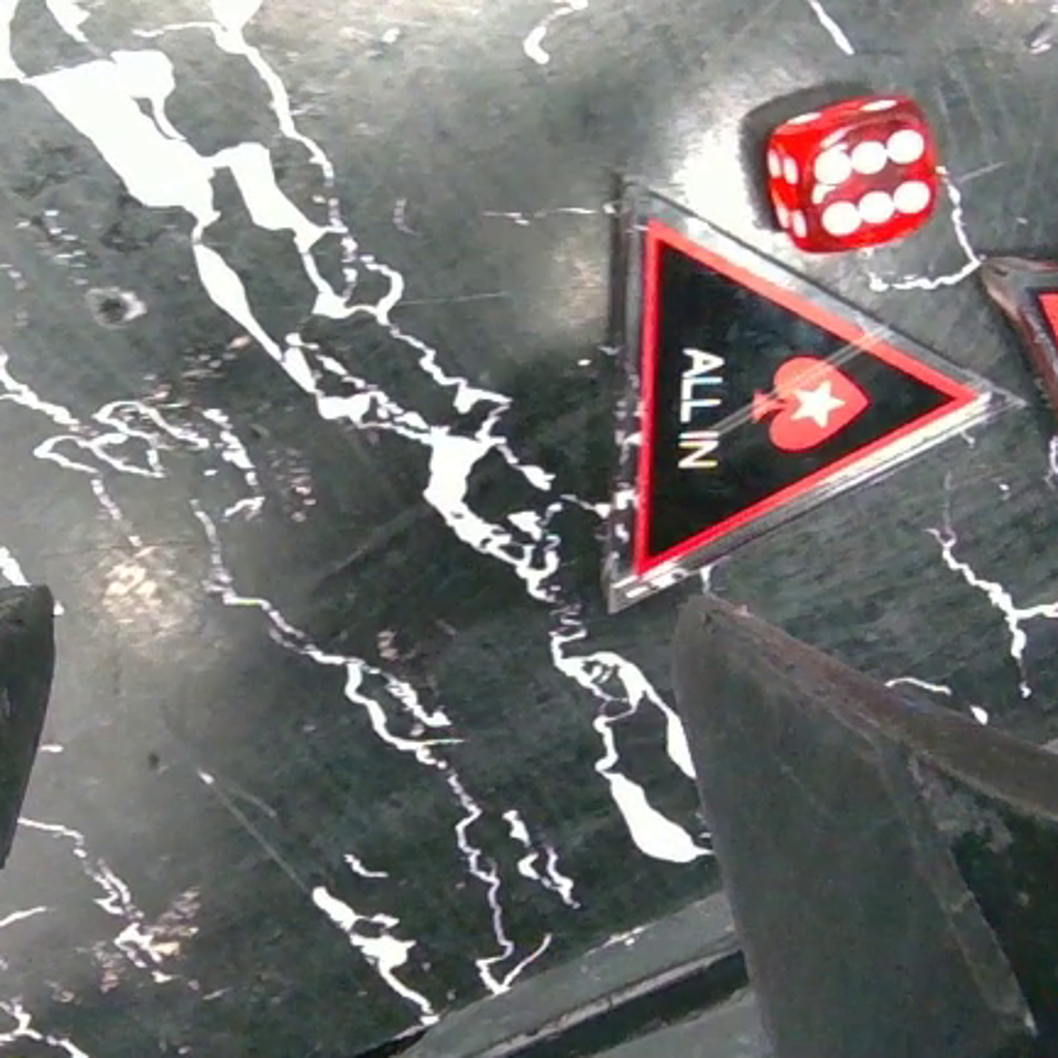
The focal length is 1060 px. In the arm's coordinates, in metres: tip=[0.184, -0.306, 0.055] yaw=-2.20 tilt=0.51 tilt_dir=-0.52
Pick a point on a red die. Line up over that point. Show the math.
Red die: at (851, 150)
Where the gripper would land: (373, 517)
Error right in the image ~ 0.064 m
Error up in the image ~ 0.063 m
Image right, in the arm's axes = (cos(yaw), sin(yaw)) = (cos(-2.20), sin(-2.20)) = (-0.589, -0.808)
Image up, in the arm's axes = (-sin(yaw), cos(yaw)) = (0.808, -0.589)
Move = error right * image right + error up * image up = 0.064 * (-0.589, -0.808) + 0.063 * (0.808, -0.589) = (0.013, -0.089) m
Target = tip + move = (0.184, -0.306) + (0.013, -0.089) = (0.197, -0.395) m
Distance to move = sqrt(0.013**2 + (-0.089)**2) = 0.090 m
Lined up before moving (within 0.02 m)? 0.090 >= 0.02, so no
